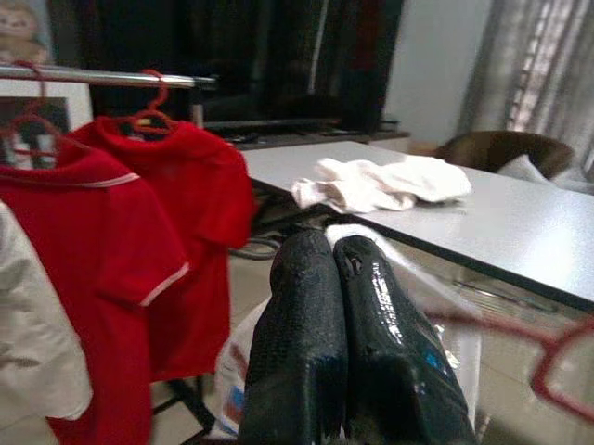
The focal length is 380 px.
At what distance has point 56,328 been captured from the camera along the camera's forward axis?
0.542m

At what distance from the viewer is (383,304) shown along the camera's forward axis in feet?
0.217

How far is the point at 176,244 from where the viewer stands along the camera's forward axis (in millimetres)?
632

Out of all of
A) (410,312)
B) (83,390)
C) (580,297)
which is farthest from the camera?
(83,390)

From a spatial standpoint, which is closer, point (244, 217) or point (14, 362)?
point (14, 362)

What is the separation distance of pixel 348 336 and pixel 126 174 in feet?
1.936

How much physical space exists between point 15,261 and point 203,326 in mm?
415

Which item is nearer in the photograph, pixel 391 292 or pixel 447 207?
pixel 391 292

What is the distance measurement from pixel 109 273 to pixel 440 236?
0.533m

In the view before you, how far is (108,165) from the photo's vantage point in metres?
0.569

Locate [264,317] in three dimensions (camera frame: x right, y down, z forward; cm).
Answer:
(-0.7, 1.7, 6.7)

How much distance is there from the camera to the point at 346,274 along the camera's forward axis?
0.076 metres

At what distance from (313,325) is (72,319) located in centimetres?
69.5

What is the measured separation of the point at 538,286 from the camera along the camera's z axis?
19.22 inches

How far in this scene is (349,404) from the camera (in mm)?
62

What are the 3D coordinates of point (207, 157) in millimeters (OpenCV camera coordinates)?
(-175, -122, 696)

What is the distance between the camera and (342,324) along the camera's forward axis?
6.4 cm

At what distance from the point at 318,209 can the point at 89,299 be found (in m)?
0.421

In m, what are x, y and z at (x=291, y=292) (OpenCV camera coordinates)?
(-0.002, 0.012, 0.067)

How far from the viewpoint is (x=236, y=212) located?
0.740 meters

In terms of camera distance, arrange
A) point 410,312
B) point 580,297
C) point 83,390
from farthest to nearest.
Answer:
1. point 83,390
2. point 580,297
3. point 410,312

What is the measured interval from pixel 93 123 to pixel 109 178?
16.4cm

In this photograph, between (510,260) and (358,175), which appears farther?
(358,175)
